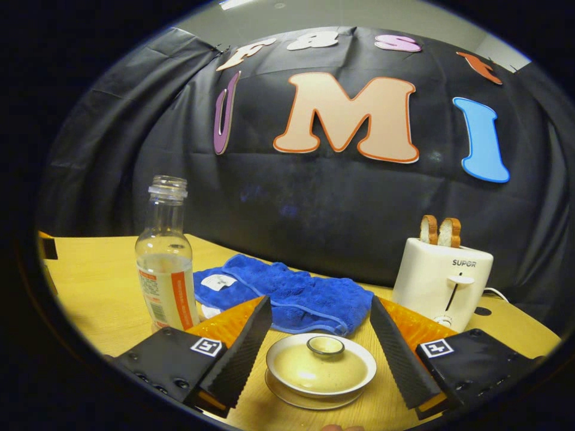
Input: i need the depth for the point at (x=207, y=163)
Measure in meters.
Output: 0.662 meters
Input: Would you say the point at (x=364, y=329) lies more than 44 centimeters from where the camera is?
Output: no
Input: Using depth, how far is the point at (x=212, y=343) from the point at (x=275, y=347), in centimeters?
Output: 9.8 centimeters
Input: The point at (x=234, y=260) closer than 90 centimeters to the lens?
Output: yes
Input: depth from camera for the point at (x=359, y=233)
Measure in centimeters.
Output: 44.9 centimeters
